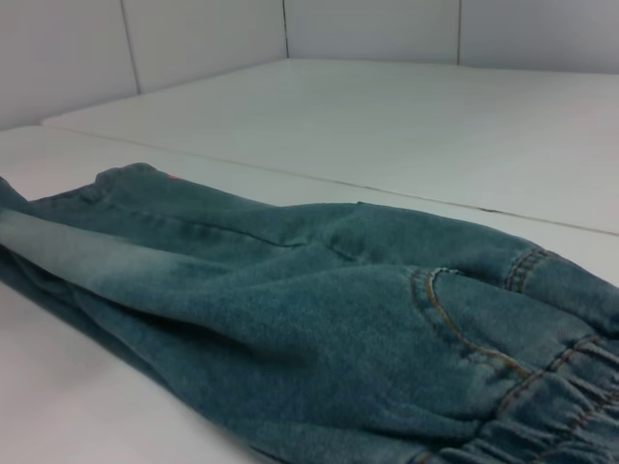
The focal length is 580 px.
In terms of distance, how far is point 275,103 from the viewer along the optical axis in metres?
0.894

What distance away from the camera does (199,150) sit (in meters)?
0.685

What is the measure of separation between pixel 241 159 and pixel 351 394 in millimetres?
429

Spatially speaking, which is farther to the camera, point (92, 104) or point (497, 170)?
point (92, 104)

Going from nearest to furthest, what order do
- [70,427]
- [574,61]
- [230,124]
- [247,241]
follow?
1. [70,427]
2. [247,241]
3. [230,124]
4. [574,61]

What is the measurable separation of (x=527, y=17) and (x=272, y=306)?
2.767 ft

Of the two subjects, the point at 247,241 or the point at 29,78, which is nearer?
the point at 247,241

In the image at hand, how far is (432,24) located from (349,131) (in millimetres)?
433

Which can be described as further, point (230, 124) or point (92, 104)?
point (92, 104)

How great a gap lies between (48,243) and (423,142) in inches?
16.27

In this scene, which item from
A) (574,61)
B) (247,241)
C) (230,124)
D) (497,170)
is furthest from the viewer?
(574,61)

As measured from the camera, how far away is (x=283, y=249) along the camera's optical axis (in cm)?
39.0

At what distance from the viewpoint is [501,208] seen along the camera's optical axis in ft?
1.538

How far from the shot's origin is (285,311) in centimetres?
28.0

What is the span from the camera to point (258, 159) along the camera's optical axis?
0.641m

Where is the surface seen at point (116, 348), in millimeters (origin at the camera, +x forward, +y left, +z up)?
(322, 109, -63)

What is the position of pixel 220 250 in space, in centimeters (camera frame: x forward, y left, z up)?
(40.9, 6.7, -1.2)

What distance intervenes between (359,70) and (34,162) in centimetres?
62.5

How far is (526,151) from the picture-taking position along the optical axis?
0.602 meters

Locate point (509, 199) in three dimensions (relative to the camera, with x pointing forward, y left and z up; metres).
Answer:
(0.485, -0.159, 0.028)

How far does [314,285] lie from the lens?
0.293 metres

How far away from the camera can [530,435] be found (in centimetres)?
23.1

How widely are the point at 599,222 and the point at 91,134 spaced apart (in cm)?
63.1
